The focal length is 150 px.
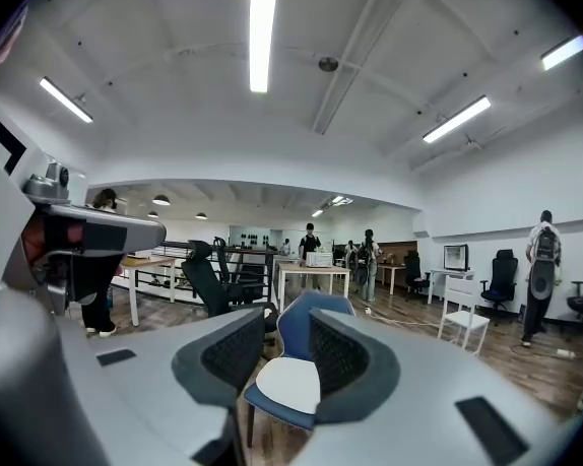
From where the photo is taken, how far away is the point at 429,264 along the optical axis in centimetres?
285.3

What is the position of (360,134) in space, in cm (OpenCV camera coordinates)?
(137.8, -197.3, 262.5)

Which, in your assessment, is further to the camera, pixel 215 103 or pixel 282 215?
pixel 282 215

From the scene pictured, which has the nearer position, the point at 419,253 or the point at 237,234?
the point at 419,253

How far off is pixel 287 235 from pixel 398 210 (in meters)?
3.542

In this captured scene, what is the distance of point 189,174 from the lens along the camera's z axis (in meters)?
2.171

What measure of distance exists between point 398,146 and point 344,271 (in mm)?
2667

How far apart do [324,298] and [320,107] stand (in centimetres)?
269.9

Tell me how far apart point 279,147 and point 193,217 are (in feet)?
14.703

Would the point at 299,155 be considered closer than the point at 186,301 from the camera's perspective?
No

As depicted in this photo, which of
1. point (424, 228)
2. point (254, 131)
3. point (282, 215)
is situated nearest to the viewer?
point (254, 131)

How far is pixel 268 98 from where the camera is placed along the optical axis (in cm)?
202.5

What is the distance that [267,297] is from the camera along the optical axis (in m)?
2.312

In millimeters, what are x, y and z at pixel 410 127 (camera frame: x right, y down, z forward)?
(2185, -1926, 2058)

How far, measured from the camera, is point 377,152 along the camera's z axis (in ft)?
9.324

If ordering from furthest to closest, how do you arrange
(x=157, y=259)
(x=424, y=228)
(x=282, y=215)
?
(x=282, y=215) → (x=424, y=228) → (x=157, y=259)

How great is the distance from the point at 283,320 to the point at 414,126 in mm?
3498

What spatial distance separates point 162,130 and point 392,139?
15.141ft

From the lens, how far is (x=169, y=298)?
76.66 inches

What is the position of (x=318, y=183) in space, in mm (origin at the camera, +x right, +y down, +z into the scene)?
(461, -850, 2534)

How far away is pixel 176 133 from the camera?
215.3cm

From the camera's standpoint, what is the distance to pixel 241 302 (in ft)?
5.336

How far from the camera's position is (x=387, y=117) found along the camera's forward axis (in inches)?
80.30
